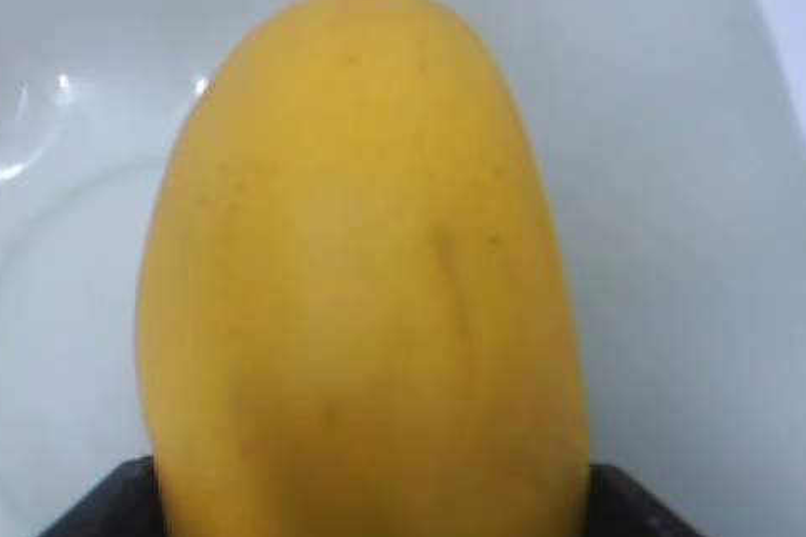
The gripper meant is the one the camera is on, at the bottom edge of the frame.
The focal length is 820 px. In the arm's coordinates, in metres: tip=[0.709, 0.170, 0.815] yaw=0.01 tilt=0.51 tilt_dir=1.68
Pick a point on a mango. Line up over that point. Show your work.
Mango: at (366, 317)
Spot straight below the gripper: (364, 520)
Error right in the image: about 0.001 m
Error up in the image: about 0.025 m
Image right, in the arm's axes = (cos(yaw), sin(yaw)) = (cos(0.01), sin(0.01)) = (1.000, 0.010)
Image up, in the arm's axes = (-sin(yaw), cos(yaw)) = (-0.010, 1.000)
Move = error right * image right + error up * image up = 0.001 * (1.000, 0.010) + 0.025 * (-0.010, 1.000) = (0.001, 0.025) m
New position = tip + move = (0.709, 0.170) + (0.001, 0.025) = (0.710, 0.195) m
Length of the move = sqrt(0.001^2 + 0.025^2) = 0.025 m
Already lined up (within 0.02 m)? 0.025 >= 0.02, so no
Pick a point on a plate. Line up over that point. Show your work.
Plate: at (0, 202)
Spot straight below the gripper: (364, 520)
Error right in the image: about -0.079 m
Error up in the image: about 0.060 m
Image right, in the arm's axes = (cos(yaw), sin(yaw)) = (cos(0.01), sin(0.01)) = (1.000, 0.010)
Image up, in the arm's axes = (-sin(yaw), cos(yaw)) = (-0.010, 1.000)
Move = error right * image right + error up * image up = -0.079 * (1.000, 0.010) + 0.060 * (-0.010, 1.000) = (-0.080, 0.059) m
New position = tip + move = (0.709, 0.170) + (-0.080, 0.059) = (0.629, 0.229) m
Length of the move = sqrt((-0.080)^2 + 0.059^2) = 0.099 m
Already lined up (within 0.02 m)? 0.099 >= 0.02, so no
